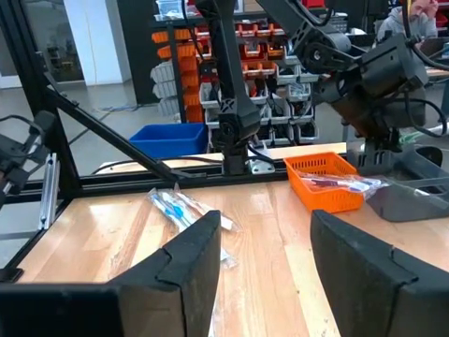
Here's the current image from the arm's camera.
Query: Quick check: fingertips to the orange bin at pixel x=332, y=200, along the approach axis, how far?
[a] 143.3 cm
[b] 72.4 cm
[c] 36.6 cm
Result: c
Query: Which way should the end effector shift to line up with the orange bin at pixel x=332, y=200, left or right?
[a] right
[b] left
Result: a
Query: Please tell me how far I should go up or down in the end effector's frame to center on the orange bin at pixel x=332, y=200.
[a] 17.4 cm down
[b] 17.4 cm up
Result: a
